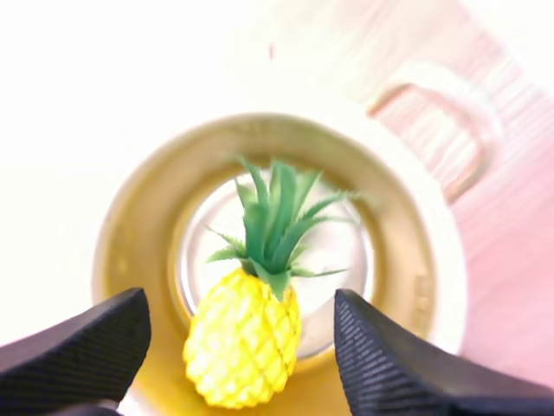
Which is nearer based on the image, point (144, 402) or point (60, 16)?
point (144, 402)

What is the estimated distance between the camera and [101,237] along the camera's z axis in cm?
15.4

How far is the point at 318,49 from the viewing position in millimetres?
223

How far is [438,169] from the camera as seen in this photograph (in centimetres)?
21.2

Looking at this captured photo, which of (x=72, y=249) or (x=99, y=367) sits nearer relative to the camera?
(x=99, y=367)

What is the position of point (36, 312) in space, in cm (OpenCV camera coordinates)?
(-16.4, 6.8, 22.4)

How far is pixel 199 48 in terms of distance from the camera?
22.9cm

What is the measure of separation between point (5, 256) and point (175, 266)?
12.2cm

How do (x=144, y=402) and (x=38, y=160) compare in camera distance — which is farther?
(x=38, y=160)

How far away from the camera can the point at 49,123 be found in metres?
0.233

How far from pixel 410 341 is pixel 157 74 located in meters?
0.228

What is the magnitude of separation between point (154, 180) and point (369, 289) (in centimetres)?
14.0

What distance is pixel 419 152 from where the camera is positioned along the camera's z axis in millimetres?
214

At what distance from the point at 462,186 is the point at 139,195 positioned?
190 mm

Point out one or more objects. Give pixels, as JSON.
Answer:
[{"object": "pineapple", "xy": [245, 333]}]

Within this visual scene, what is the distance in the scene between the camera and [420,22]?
0.721 feet

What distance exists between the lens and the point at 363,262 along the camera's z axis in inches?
8.25

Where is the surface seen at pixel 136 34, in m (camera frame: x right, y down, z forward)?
(-0.100, -0.124, 0.234)
